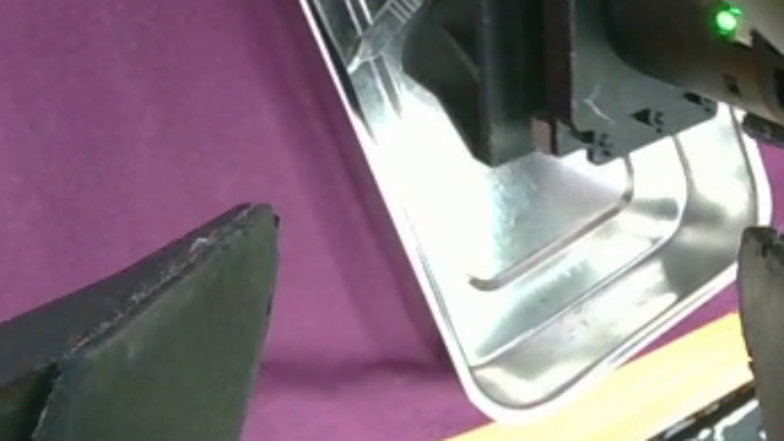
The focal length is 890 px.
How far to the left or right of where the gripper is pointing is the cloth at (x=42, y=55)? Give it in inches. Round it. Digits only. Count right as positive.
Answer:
-6
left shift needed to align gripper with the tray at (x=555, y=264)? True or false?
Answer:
False.
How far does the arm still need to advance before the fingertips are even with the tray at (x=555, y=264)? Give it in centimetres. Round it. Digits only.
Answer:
11
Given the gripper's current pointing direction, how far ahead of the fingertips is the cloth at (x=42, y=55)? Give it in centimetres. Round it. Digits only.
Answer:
11
